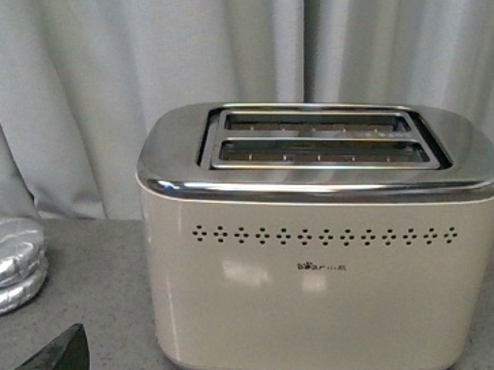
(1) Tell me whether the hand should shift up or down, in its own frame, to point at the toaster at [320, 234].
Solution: down
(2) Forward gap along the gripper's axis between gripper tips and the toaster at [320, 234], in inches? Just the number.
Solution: 8
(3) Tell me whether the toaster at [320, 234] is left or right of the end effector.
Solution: right
